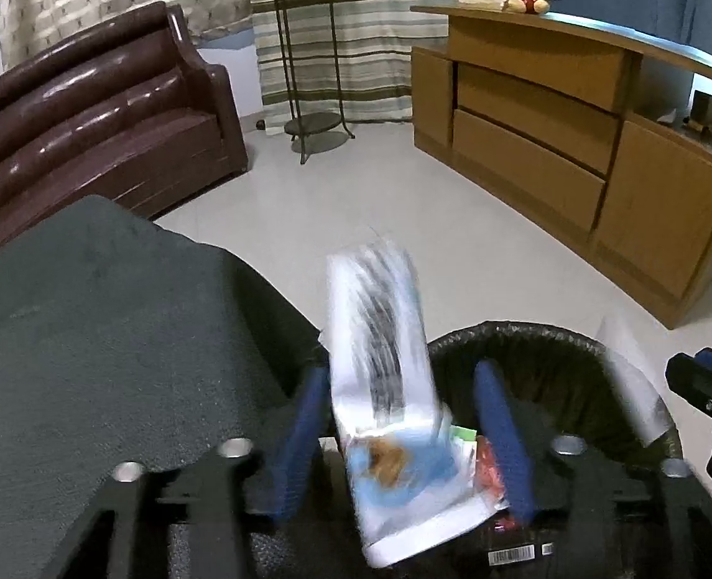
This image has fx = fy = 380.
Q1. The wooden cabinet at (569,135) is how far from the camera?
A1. about 84.9cm

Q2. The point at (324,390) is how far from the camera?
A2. about 11.3cm

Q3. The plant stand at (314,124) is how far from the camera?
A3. about 169.1cm

